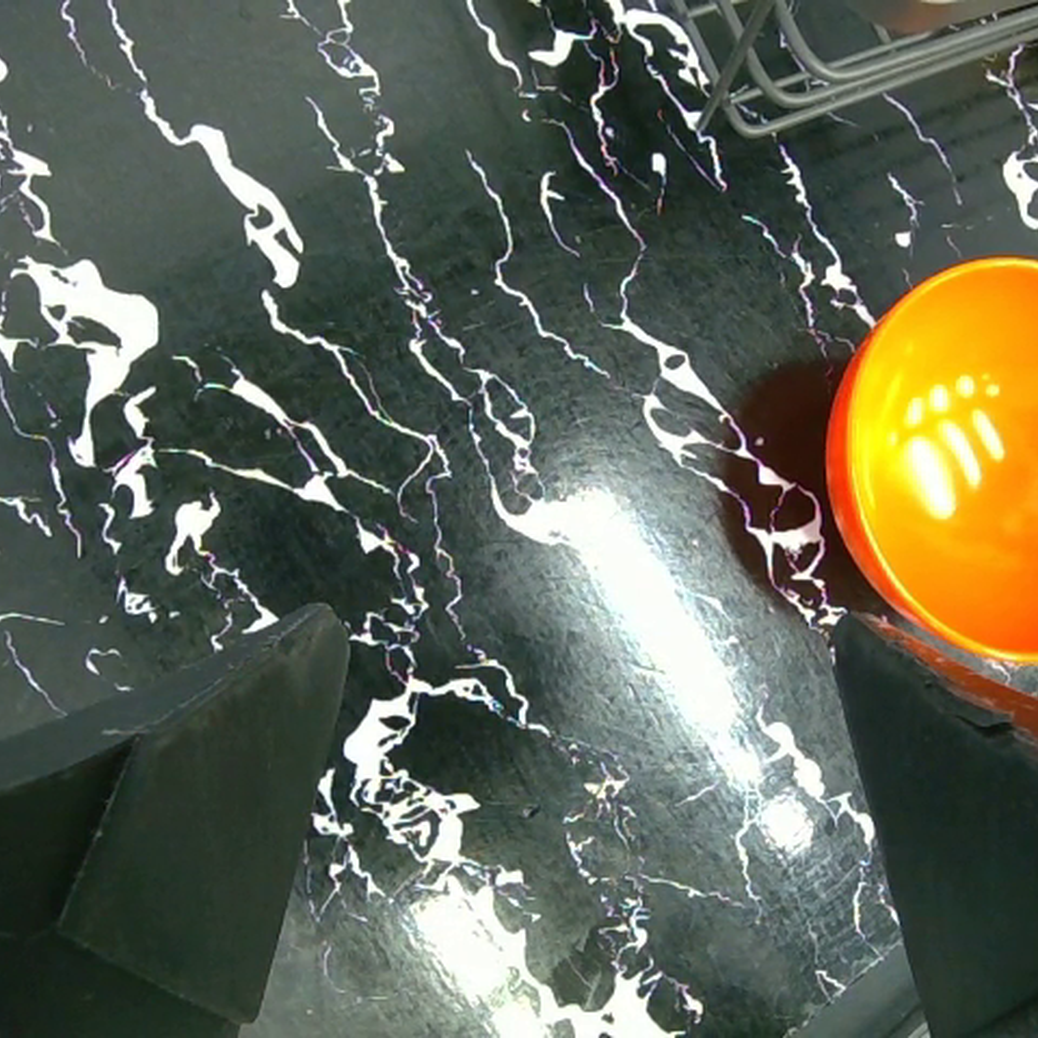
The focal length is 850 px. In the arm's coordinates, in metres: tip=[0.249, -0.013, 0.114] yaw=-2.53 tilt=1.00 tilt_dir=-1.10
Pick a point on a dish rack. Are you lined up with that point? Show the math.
Dish rack: pixel (770, 85)
Spot straight below the gripper: (520, 631)
Offset right in the picture ≈ 0.080 m
Offset up in the picture ≈ 0.182 m
Picture right, in the arm's axes = (cos(yaw), sin(yaw)) = (cos(-2.53), sin(-2.53)) = (-0.819, -0.574)
Picture up, in the arm's axes = (-sin(yaw), cos(yaw)) = (0.574, -0.819)
Move = offset right × picture right + offset up × picture up = 0.080 × (-0.819, -0.574) + 0.182 × (0.574, -0.819) = (0.039, -0.195) m
Target = tip + move = (0.249, -0.013) + (0.039, -0.195) = (0.288, -0.208) m
Distance to move = √(0.039² + (-0.195)²) = 0.199 m
Lined up (within 0.02 m)? 0.199 ≥ 0.02, so no
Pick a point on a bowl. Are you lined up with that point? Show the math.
Bowl: pixel (1013, 459)
Spot straight below the gripper: (520, 631)
Offset right in the picture ≈ 0.151 m
Offset up in the picture ≈ 0.054 m
Picture right, in the arm's axes = (cos(yaw), sin(yaw)) = (cos(-2.53), sin(-2.53)) = (-0.819, -0.574)
Picture up, in the arm's axes = (-sin(yaw), cos(yaw)) = (0.574, -0.819)
Move = offset right × picture right + offset up × picture up = 0.151 × (-0.819, -0.574) + 0.054 × (0.574, -0.819) = (-0.093, -0.131) m
Target = tip + move = (0.249, -0.013) + (-0.093, -0.131) = (0.156, -0.144) m
Distance to move = √((-0.093)² + (-0.131)²) = 0.161 m
Lined up (within 0.02 m)? 0.161 ≥ 0.02, so no
